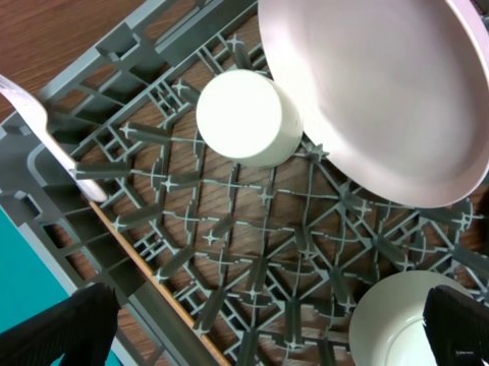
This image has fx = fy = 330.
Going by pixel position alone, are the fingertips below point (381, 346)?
No.
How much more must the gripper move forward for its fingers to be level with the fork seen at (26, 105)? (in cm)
16.9 cm in the pointing direction.
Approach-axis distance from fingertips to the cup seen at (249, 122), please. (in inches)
Approximately 5.3 in.
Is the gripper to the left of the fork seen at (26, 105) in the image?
no
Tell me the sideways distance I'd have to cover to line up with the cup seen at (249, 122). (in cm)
Roughly 1.4 cm to the left.
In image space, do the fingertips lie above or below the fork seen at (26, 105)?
The fingertips appear below the fork seen at (26, 105) in the photo.
